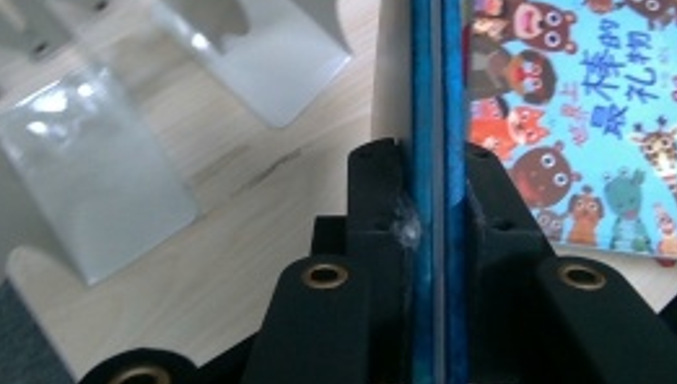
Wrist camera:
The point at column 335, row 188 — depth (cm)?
41.2 cm.
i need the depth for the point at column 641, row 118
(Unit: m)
0.416 m.
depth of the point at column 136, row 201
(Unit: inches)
15.4 in.
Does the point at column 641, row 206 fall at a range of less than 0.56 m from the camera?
Yes.
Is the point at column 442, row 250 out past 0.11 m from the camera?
No.
